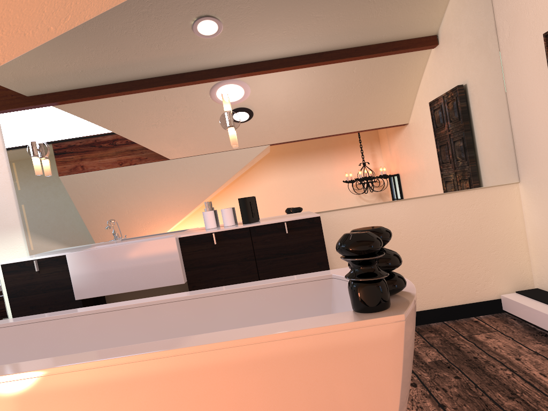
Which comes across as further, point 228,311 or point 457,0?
point 457,0

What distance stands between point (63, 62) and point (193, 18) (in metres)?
0.88

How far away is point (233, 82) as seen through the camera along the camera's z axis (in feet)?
10.00

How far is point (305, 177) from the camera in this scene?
3068 millimetres

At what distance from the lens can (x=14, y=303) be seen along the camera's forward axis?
108 inches

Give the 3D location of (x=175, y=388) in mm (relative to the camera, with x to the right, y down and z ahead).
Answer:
(-242, 405, 1168)

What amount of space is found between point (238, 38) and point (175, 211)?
1.18 metres

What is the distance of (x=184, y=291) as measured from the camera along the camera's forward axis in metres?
3.12

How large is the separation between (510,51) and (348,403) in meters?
2.66

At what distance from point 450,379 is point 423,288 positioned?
93 cm

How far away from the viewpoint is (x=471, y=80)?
3.06m

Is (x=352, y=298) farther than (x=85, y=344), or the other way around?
(x=85, y=344)

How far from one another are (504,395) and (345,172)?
158cm

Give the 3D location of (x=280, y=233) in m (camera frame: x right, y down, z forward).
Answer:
(0.04, 0.05, 2.72)

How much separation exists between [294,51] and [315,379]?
2407mm

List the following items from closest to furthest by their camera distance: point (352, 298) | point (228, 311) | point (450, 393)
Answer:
point (352, 298)
point (228, 311)
point (450, 393)

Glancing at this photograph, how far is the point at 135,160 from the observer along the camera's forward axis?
3049 millimetres

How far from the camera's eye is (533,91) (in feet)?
9.12

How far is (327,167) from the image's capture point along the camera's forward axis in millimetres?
3066

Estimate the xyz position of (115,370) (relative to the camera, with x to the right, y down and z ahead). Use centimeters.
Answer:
(-39, 36, 116)

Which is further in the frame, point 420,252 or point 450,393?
point 420,252

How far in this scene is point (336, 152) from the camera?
3.06m

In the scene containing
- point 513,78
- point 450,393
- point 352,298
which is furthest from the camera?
point 513,78
